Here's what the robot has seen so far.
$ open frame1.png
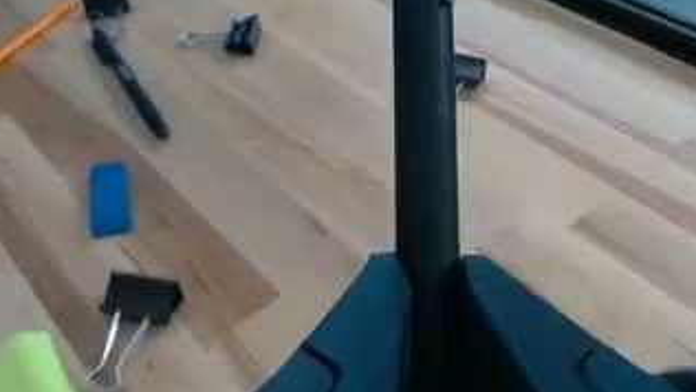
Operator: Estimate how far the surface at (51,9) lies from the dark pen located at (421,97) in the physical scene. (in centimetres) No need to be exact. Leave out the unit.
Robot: 51
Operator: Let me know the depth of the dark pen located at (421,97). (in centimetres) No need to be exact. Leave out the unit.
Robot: 11
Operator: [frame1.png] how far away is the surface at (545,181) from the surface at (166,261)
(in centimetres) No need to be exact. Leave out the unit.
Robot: 21
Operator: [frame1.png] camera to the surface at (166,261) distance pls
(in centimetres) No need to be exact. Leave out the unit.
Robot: 36
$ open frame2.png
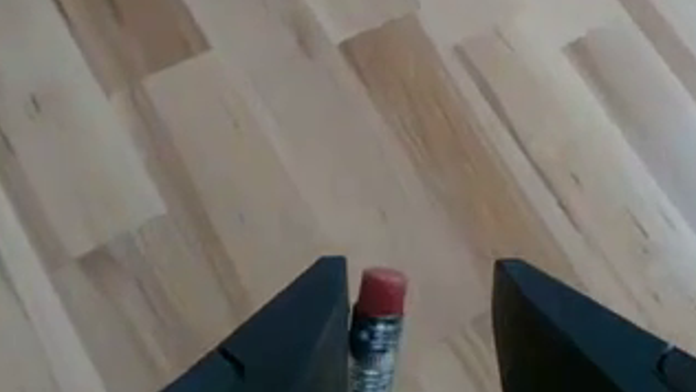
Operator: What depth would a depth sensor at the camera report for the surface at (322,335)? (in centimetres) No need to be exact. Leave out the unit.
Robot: 8
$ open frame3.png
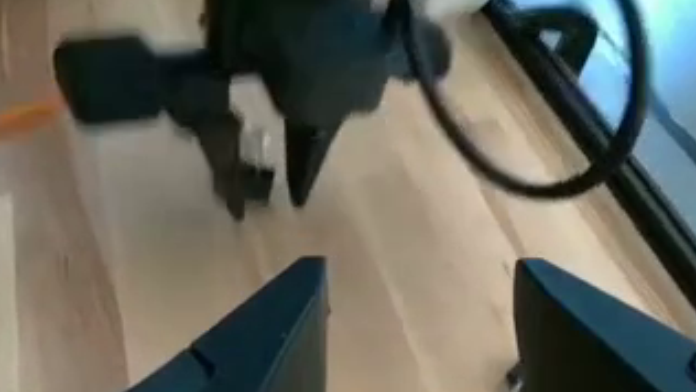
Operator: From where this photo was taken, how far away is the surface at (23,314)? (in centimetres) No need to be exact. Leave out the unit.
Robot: 33
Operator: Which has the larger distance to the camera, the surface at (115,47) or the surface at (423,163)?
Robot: surface at (423,163)
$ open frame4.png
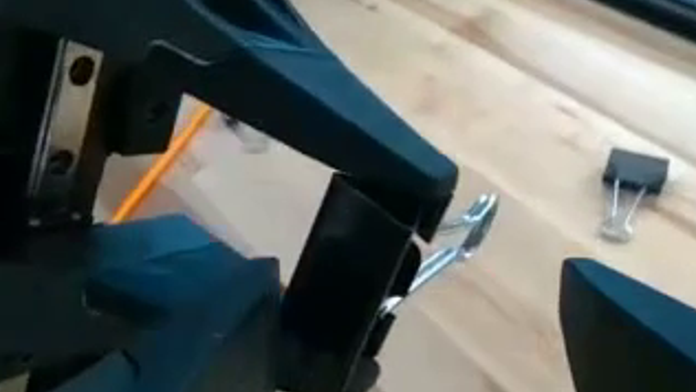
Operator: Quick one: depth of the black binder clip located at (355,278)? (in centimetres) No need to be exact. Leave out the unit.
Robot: 13
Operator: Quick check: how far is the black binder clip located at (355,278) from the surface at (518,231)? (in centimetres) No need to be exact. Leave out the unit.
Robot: 30
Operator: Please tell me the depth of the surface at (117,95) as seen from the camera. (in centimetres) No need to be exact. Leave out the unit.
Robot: 15
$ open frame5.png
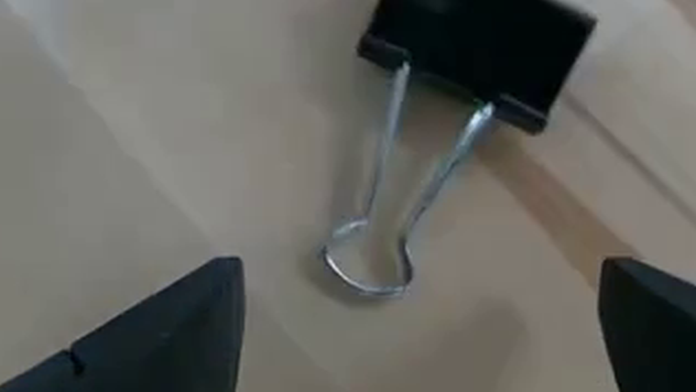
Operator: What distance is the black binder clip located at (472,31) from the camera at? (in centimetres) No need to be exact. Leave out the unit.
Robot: 11
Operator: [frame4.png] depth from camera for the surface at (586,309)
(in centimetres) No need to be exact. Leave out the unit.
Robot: 10
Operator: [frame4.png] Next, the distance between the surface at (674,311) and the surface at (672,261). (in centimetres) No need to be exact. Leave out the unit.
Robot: 32
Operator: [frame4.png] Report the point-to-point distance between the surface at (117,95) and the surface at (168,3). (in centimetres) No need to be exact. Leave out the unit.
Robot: 4
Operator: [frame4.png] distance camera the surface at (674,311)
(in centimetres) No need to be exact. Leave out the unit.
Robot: 8
